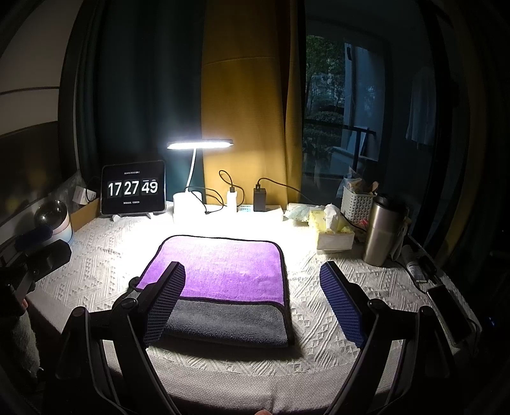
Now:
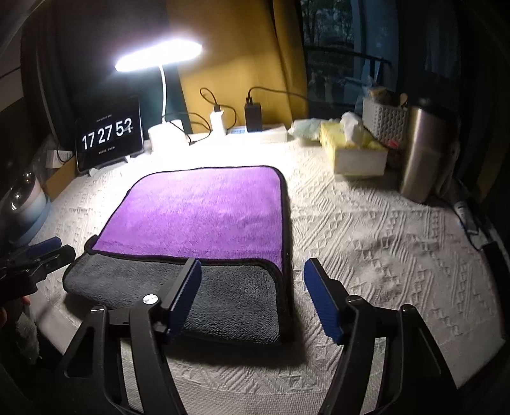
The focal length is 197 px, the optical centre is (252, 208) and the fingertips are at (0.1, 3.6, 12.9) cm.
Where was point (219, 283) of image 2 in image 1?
[247, 314]
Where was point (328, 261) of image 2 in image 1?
[311, 304]
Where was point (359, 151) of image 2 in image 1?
[334, 235]
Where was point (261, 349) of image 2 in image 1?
[276, 348]
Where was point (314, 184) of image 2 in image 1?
[302, 256]
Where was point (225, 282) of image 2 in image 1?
[251, 314]
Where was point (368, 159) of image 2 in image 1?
[341, 240]
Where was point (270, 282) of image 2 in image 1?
[279, 313]
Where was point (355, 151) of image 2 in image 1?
[332, 235]
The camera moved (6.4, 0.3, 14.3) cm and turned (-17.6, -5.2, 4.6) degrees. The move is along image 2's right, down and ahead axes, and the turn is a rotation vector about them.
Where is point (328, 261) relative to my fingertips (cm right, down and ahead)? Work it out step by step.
Match in image 1: (311, 304)
Lens distortion: too large to triangulate
Depth by eye ≈ 20.1 cm
Right of the camera ≈ 8.4 cm
Down from the camera ≈ 5.8 cm
From the fingertips = (right, down, depth) − fingertips = (8.4, 5.8, 20.1) − (0.1, 3.6, 12.9) = (8.3, 2.2, 7.2) cm
Between the fingers? no
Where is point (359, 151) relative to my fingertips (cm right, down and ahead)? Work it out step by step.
Match in image 1: (334, 235)
Lens distortion: too large to triangulate
Depth by eye ≈ 25.9 cm
Right of the camera ≈ 16.2 cm
Down from the camera ≈ -8.7 cm
From the fingertips = (right, down, depth) − fingertips = (16.2, -8.7, 25.9) − (0.1, 3.6, 12.9) = (16.1, -12.3, 13.0) cm
Between the fingers? no
